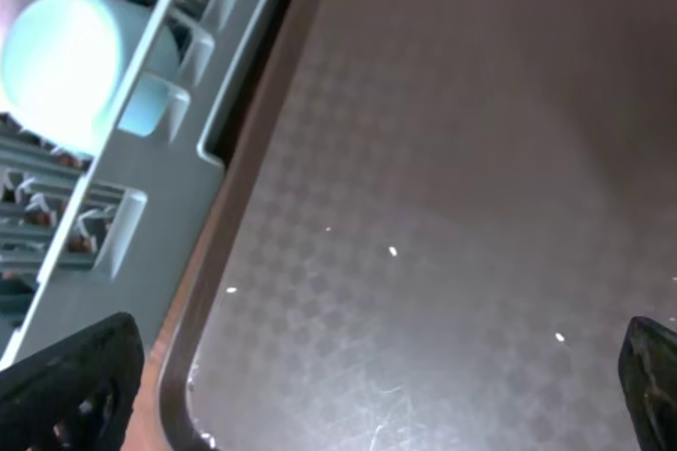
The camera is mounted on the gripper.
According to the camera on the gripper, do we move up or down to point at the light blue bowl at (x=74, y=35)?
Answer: Up, in the camera frame.
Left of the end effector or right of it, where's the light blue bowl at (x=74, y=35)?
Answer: The light blue bowl at (x=74, y=35)? left.
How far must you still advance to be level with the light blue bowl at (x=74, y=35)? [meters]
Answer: 0.247 metres.
